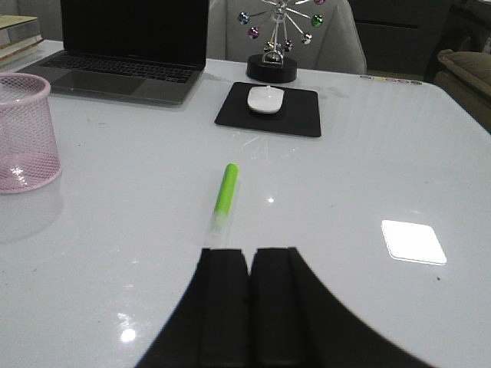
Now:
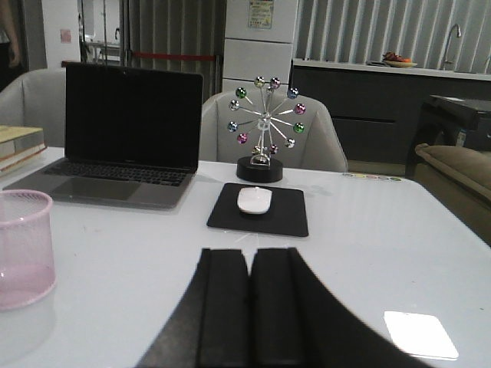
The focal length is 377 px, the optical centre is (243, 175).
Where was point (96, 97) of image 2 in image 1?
out of view
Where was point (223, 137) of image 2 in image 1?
[233, 33]
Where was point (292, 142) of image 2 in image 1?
[309, 37]
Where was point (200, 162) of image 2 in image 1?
[208, 60]
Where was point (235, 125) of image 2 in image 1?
[246, 16]
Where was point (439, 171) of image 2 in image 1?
[461, 79]
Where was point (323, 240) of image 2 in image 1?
[336, 141]
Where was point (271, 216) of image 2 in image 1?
[282, 116]
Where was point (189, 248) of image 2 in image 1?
[197, 146]
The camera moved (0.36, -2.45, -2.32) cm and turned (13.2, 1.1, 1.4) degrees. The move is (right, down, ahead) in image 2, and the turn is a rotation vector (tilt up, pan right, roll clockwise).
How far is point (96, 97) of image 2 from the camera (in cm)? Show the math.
Match in image 1: out of view, so can't triangulate
Depth ≈ 82.9 cm
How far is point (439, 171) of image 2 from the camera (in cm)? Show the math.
Match in image 1: (461, 79)
Lens distortion: small
Without the rotation = (461, 79) rotated by (-13.2, -1.1, -1.4) degrees = (443, 163)
Parallax in y = 163 - 171 = -8 px, too small to triangulate
Depth ≈ 149.5 cm
